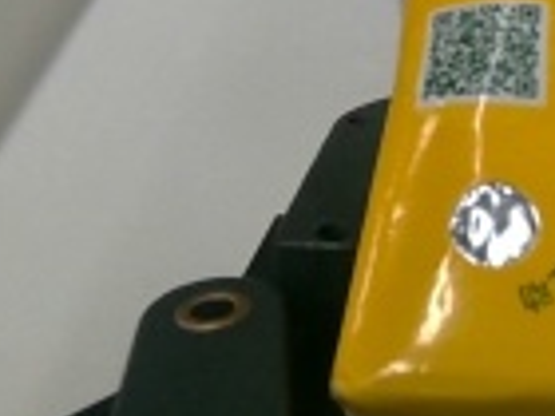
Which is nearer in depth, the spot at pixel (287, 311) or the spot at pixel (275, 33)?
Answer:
spot at pixel (287, 311)
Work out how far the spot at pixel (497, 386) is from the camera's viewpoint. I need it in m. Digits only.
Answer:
0.062
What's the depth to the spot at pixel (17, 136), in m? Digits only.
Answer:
0.226
